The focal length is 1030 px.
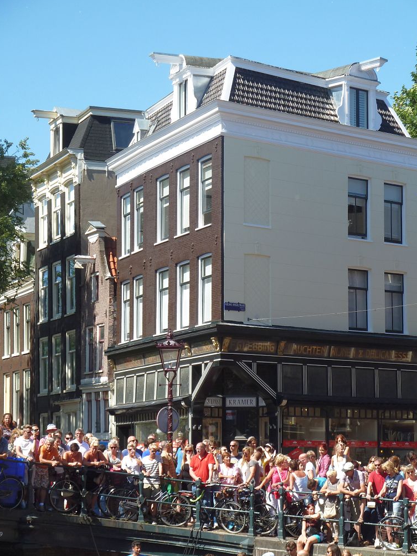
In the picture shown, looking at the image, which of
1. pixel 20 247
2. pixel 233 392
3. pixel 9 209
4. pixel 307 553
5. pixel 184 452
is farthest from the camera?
pixel 20 247

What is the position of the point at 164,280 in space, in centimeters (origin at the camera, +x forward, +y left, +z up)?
(3600, 154, -9)

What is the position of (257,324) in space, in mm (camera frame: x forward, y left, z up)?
(32440, -1559, -1463)

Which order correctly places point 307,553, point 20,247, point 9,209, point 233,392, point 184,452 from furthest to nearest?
point 20,247
point 9,209
point 233,392
point 184,452
point 307,553

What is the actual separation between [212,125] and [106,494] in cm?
1551

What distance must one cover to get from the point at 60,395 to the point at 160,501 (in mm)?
24853

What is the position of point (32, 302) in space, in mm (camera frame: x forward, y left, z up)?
(49775, 8551, -1170)

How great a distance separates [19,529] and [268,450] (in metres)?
5.58

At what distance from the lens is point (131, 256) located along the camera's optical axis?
125 feet

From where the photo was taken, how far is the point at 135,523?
2119 centimetres

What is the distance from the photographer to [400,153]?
120ft

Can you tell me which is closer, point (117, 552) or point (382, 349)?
point (117, 552)

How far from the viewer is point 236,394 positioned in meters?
32.8

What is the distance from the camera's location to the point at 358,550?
1790 centimetres

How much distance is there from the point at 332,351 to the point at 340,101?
8.87 metres

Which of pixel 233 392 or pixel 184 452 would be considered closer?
pixel 184 452

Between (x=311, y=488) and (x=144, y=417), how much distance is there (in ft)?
57.5

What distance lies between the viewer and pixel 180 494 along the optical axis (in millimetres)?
21080

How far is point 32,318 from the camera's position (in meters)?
49.3

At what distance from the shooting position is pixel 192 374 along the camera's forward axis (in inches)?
1298

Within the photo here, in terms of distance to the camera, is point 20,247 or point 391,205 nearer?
point 391,205

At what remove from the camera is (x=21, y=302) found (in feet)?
168

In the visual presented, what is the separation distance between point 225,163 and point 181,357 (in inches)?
255
